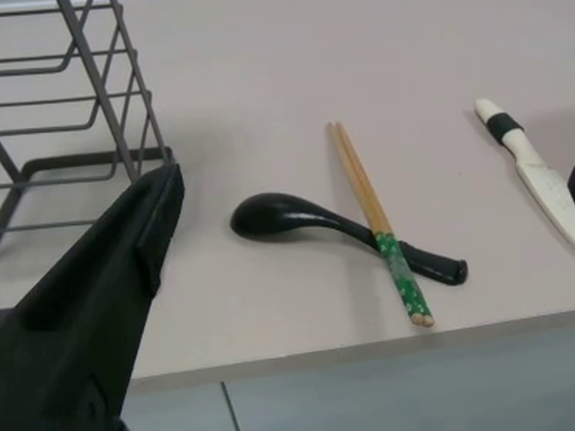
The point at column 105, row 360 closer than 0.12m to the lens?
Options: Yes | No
Yes
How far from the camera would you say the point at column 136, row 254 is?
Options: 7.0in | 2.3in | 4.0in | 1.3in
4.0in
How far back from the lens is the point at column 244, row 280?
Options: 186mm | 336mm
336mm
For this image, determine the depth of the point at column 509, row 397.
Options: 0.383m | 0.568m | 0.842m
0.383m
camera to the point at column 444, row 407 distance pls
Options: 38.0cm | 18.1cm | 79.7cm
38.0cm
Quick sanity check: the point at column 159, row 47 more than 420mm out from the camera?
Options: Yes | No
Yes
